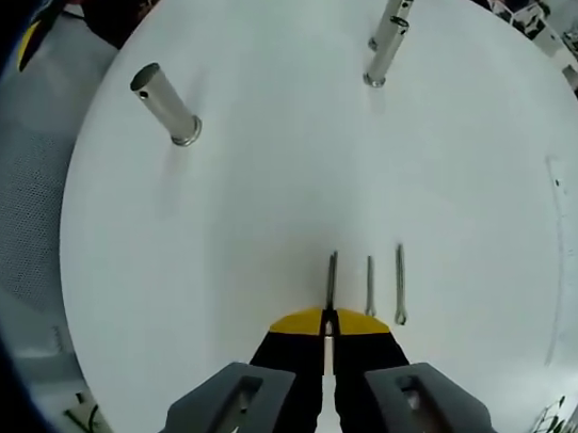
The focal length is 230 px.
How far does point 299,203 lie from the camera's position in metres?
0.14

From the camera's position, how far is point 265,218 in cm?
13.6

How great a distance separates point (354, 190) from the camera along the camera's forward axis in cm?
13.7

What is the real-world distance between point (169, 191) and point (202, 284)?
0.220 feet

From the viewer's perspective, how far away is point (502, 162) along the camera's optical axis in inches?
5.32

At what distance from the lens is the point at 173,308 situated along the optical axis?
12.9cm

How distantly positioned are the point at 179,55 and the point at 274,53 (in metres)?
0.10

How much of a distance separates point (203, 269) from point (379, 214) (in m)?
0.12

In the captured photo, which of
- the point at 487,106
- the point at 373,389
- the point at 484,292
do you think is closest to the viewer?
the point at 373,389

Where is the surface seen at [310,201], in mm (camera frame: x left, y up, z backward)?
(-13, 9, -137)

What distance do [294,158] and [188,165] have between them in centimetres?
7.5

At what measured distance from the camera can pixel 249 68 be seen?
6.19 inches

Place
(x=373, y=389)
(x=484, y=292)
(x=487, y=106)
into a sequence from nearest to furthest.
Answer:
(x=373, y=389), (x=484, y=292), (x=487, y=106)

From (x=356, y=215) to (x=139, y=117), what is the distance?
201mm

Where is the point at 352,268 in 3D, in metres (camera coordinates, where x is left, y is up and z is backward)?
(-0.038, -0.031, -0.129)

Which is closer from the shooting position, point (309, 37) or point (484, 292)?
point (484, 292)

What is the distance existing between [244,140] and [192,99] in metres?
0.07

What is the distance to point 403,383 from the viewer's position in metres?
0.04

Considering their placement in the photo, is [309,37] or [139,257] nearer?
[139,257]

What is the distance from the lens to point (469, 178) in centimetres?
13.4

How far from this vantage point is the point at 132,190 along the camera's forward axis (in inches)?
5.69

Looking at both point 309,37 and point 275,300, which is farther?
point 309,37

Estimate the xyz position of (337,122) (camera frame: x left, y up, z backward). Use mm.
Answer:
(-33, 66, -145)
